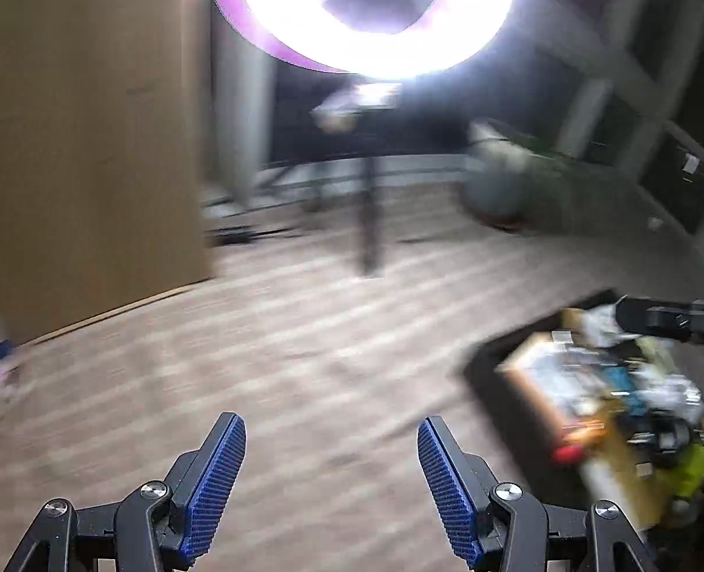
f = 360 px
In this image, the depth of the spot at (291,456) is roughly 0.30 m.
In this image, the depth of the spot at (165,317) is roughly 0.38 m.
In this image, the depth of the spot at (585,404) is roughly 0.29 m.
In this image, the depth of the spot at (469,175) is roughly 0.60 m.
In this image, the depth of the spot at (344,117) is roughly 0.38 m.
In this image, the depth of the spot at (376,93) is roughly 0.36 m.
